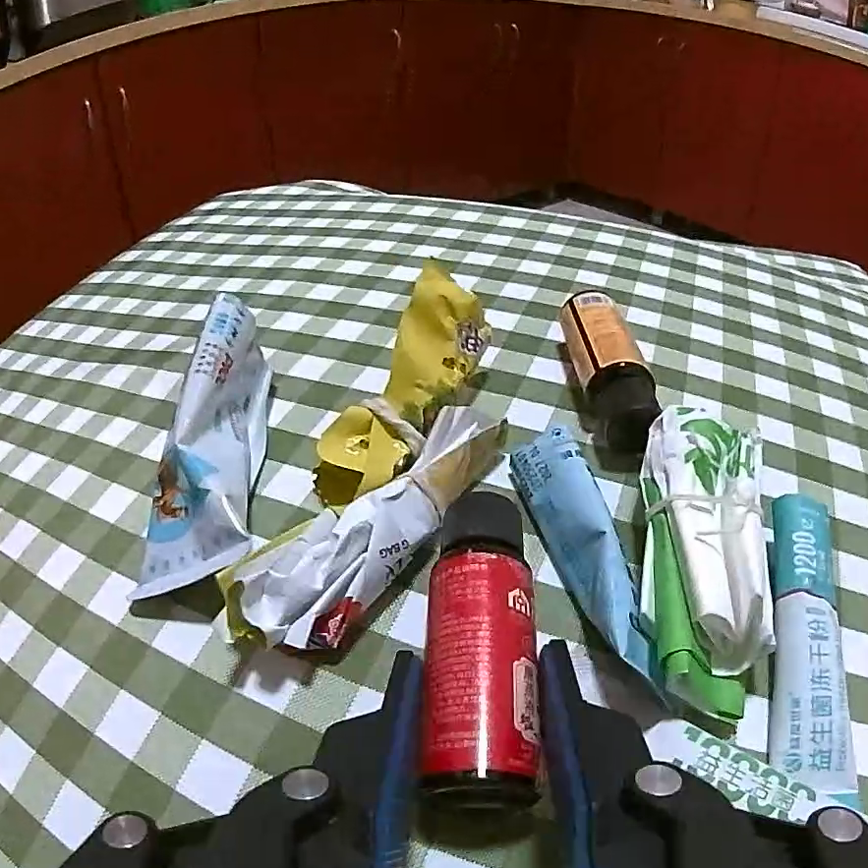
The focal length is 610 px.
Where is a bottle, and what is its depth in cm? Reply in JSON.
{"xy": [480, 668], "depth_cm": 11.0}
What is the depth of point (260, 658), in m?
0.138
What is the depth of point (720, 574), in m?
0.122
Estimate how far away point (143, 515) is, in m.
0.169
